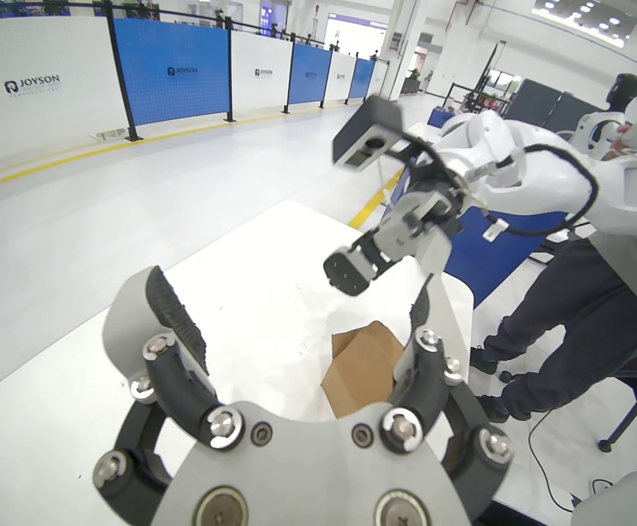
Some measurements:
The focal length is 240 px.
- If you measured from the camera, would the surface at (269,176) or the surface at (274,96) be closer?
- The surface at (269,176)
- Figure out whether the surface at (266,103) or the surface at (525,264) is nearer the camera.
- The surface at (525,264)
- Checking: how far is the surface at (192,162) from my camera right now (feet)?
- 7.3 ft
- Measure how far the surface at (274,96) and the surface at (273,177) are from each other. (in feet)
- 7.4 ft
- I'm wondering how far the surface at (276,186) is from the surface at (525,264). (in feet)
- 7.5 ft
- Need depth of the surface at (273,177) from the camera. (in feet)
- 7.4 ft
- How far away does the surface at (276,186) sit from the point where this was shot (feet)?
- 7.1 ft
